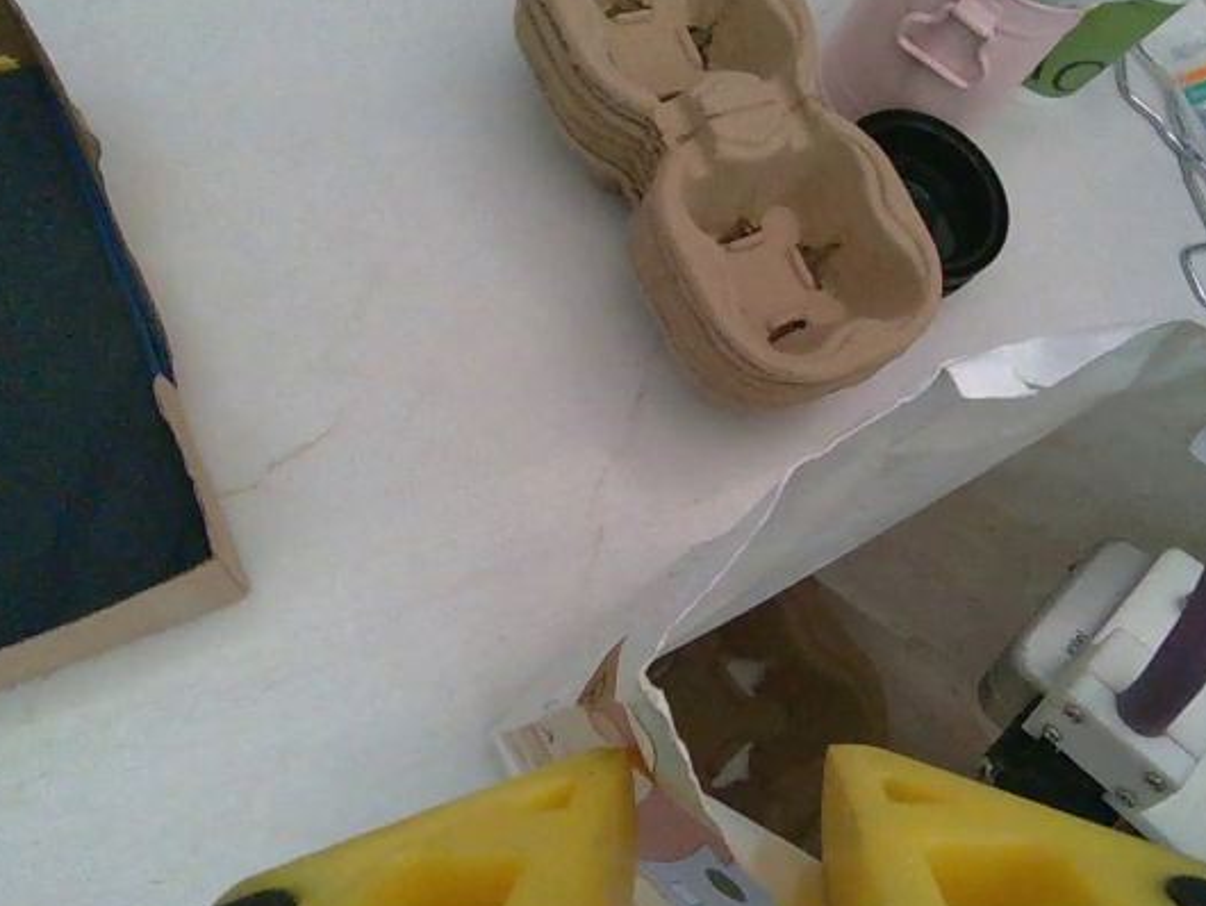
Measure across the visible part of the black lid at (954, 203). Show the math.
Real size ≈ 8.2 cm
Edge pixels: (907, 111), (986, 264)
Apparent size = sqrt((986 - 907)^2 + (264 - 111)^2) = 172 px
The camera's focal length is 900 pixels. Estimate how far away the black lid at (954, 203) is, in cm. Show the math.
Distance from the camera = focal length * real size / apparent size = 900 * 8.2 / 172 = 42.9 cm
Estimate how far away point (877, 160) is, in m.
0.354
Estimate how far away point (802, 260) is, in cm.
37.7
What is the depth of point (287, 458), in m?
0.324
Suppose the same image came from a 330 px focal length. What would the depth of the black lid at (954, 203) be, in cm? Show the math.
Distance from the camera = focal length * real size / apparent size = 330 * 8.2 / 172 = 15.7 cm
